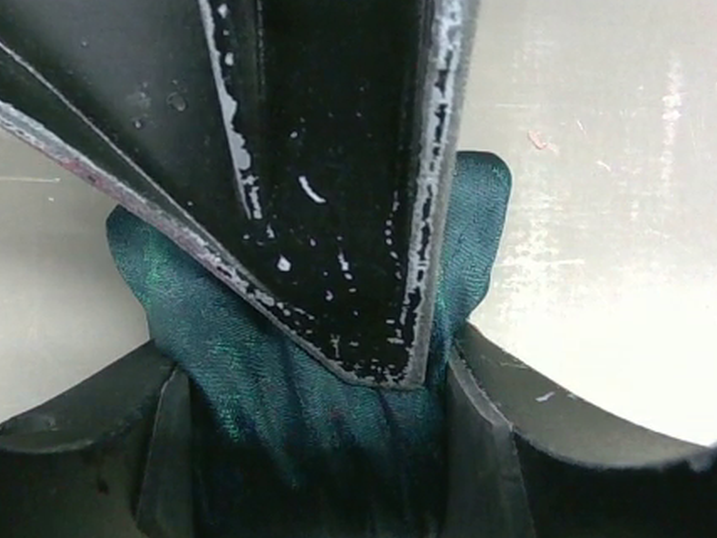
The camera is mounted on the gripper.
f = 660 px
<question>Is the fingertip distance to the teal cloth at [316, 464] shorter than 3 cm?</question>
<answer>no</answer>
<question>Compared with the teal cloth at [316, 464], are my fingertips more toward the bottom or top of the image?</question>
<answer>top</answer>
